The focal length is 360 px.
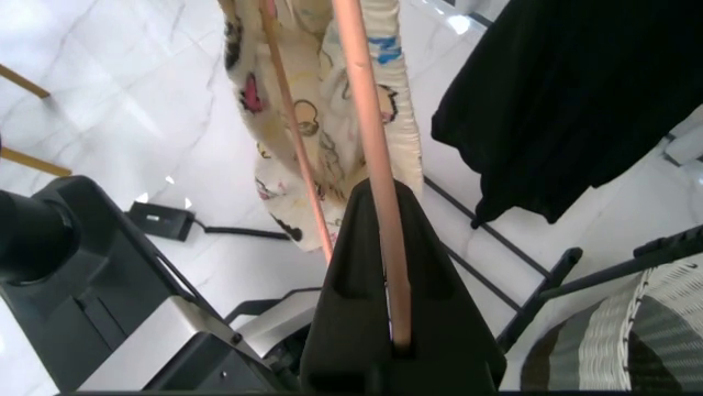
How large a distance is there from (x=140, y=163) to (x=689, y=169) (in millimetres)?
1902

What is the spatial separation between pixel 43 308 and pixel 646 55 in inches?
27.96

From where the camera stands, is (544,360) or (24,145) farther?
(24,145)

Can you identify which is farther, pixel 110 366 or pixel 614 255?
pixel 614 255

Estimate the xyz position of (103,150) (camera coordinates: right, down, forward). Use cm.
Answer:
(-92.0, -18.4, 131.2)

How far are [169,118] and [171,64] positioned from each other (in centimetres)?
27.6

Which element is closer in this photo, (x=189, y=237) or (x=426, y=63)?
(x=189, y=237)

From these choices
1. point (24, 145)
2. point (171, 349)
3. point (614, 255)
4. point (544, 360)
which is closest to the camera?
point (171, 349)

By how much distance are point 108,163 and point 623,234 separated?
5.835ft

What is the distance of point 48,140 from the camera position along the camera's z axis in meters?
1.340

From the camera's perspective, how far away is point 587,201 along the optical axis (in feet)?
3.808

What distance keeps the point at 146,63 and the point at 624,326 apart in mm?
1767

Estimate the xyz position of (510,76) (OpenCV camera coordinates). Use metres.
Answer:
(0.176, -0.135, 0.387)

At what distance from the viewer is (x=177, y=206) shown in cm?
122.0

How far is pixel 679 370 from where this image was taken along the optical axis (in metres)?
0.782

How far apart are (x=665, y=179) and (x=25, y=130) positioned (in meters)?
2.334

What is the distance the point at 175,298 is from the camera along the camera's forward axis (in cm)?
36.8

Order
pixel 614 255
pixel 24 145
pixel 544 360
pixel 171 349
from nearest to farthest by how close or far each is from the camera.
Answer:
pixel 171 349 → pixel 544 360 → pixel 614 255 → pixel 24 145

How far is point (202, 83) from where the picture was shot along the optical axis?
1.428 meters

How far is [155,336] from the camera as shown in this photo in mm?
356

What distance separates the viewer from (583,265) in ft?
3.536

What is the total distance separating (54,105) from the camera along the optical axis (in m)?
1.405

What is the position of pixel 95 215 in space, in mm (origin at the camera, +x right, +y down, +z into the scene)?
(-294, 18, 405)
